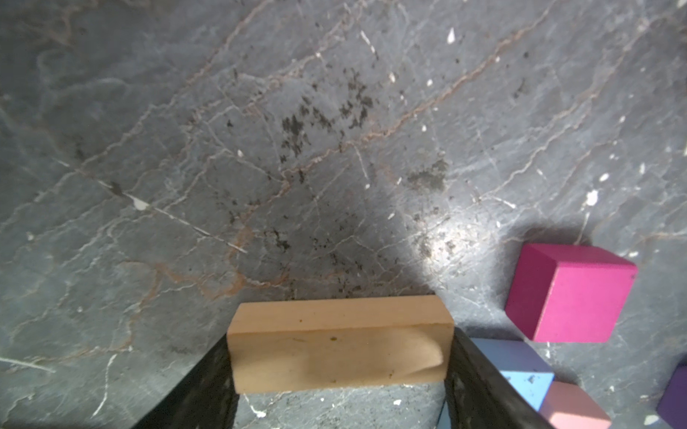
From where the picture was taken, pixel 444,33 is about 71 millimeters away.
Along the camera's viewing axis, the tan bar at pixel 339,351 is 85 millimeters out.
The depth at pixel 552,18 is 72 millimeters.
Pixel 498,180 lies at roughly 86 millimeters from the camera.
Relative to the camera, pixel 429,42 sits at a depth of 71 millimeters.
Relative to the camera, pixel 275,132 sits at a depth of 76 millimeters.
Pixel 342,332 lies at roughly 83 millimeters from the camera.
Pixel 326,249 sits 89 millimeters from the camera.
